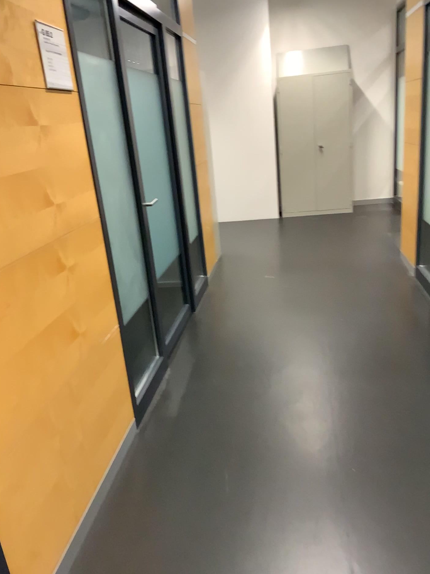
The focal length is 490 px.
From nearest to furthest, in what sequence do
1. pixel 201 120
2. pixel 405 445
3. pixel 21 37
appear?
pixel 21 37 < pixel 405 445 < pixel 201 120

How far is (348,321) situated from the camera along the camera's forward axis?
11.2 ft

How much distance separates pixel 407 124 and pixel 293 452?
2963 mm

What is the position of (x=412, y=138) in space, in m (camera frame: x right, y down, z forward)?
(1.60, -1.20, 3.92)

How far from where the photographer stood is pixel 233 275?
15.2 feet

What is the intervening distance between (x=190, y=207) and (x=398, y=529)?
3.01m

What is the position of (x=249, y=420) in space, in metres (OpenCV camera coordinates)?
(0.17, 0.66, 2.43)

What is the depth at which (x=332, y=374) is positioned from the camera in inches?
109

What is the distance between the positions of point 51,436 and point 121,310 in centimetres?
80

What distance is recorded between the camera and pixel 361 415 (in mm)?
2372

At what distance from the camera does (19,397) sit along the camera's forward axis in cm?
143

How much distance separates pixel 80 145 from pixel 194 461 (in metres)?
1.43

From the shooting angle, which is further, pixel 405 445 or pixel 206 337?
pixel 206 337

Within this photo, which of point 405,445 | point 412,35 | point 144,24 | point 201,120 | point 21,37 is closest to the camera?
point 21,37

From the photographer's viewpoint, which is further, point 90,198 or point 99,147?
point 99,147

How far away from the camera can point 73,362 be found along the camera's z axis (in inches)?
70.6

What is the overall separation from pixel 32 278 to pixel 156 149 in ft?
7.16

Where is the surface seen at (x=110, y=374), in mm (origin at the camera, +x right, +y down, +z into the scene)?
(-465, 387, 2161)

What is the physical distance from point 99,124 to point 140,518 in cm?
165

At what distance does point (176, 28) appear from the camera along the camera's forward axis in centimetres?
387

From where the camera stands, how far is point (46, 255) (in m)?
1.61

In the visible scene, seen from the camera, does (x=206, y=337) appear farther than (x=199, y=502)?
Yes

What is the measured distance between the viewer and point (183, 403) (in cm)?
263
